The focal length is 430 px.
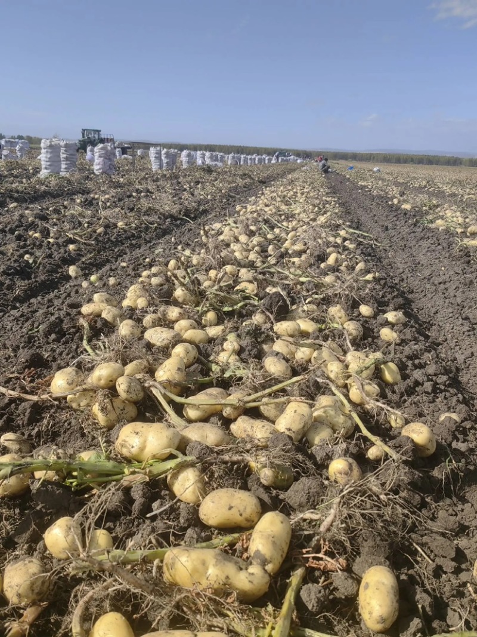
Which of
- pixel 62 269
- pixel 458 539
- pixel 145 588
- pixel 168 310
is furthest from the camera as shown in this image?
pixel 62 269

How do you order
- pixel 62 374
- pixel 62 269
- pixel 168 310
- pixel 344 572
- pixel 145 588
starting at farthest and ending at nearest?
pixel 62 269 → pixel 168 310 → pixel 62 374 → pixel 344 572 → pixel 145 588

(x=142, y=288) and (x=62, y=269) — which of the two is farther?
(x=62, y=269)

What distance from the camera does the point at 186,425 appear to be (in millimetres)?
2621

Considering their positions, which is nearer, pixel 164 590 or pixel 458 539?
pixel 164 590

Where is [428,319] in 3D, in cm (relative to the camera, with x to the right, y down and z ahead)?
(252, 1, 576)

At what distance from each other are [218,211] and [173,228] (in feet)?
9.39

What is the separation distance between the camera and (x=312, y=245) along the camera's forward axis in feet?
23.6

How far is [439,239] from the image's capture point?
31.5 feet

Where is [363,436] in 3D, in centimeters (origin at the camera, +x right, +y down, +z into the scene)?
(84, 79, 290)

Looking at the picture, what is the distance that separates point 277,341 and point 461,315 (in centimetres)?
321

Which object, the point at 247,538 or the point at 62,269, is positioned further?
the point at 62,269

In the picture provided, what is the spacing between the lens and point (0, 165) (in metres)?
20.9

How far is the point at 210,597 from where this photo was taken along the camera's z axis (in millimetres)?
1784

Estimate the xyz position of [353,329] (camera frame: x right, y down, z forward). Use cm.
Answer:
(113, 11, 425)

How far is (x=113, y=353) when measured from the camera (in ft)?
10.3

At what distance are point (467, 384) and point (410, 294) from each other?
109 inches

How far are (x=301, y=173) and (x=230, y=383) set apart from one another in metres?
32.1

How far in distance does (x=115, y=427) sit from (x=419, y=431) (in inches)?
76.6

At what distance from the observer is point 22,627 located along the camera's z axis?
5.74ft

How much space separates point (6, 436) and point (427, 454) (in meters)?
2.65

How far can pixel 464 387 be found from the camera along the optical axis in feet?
13.6

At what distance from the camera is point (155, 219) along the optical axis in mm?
9547
